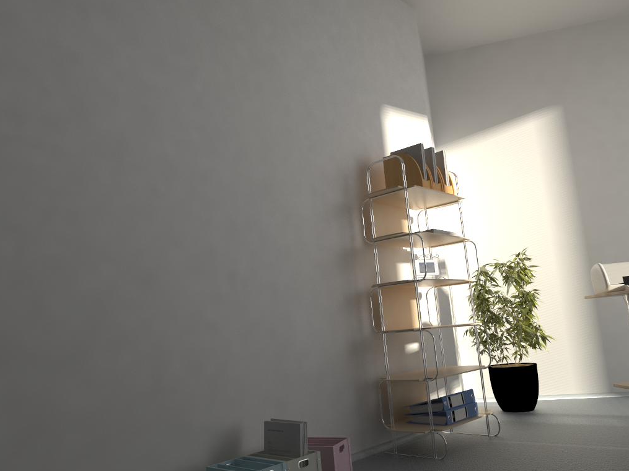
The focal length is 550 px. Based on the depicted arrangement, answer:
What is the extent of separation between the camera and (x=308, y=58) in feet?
10.2

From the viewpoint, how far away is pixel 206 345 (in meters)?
2.28

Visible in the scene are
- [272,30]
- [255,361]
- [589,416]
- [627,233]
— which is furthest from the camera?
[627,233]

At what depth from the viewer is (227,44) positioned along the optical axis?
267cm

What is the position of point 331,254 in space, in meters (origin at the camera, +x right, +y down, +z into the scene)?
(0.09, 0.10, 2.96)

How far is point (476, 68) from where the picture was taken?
187 inches

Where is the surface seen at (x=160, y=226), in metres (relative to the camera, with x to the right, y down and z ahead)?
(-0.62, -0.04, 2.22)

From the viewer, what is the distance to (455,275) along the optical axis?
4.57 metres

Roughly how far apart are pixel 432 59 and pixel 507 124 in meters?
0.90

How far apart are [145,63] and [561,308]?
3.56 meters

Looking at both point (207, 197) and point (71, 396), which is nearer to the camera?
point (71, 396)

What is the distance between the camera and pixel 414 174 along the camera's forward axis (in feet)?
10.1

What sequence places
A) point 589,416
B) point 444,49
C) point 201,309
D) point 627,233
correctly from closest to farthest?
point 201,309 < point 589,416 < point 627,233 < point 444,49

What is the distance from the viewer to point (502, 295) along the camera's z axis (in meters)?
4.44

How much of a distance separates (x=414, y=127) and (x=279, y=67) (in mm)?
1291

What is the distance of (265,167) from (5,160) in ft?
3.88

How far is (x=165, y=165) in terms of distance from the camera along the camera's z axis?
2289mm

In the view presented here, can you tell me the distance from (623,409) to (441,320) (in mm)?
1293

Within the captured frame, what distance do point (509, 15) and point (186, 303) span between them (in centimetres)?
357

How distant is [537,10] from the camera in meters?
4.30

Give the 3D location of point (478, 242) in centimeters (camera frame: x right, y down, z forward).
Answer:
(135, 6, 455)

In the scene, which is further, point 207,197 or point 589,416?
point 589,416
